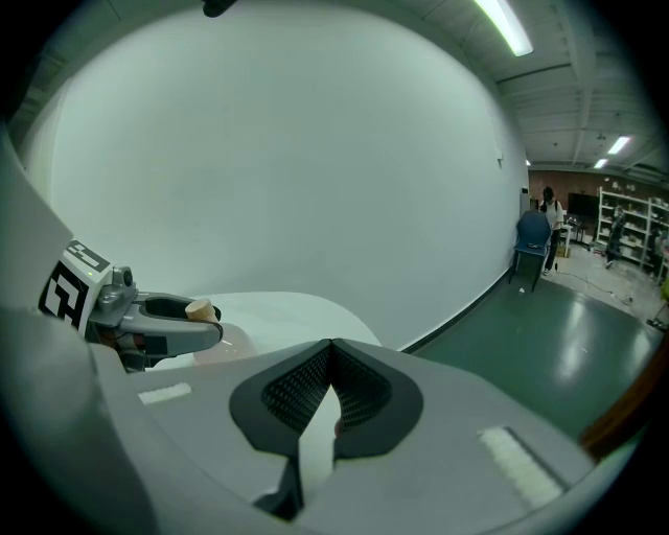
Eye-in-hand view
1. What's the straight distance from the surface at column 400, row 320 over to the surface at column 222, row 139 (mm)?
1014 millimeters
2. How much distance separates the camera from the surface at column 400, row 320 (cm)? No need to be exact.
74 centimeters
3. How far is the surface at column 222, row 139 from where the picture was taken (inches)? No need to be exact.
13 inches
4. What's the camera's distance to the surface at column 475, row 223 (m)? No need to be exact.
0.81 meters
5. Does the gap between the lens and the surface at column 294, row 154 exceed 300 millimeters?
yes
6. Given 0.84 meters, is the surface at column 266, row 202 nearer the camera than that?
yes
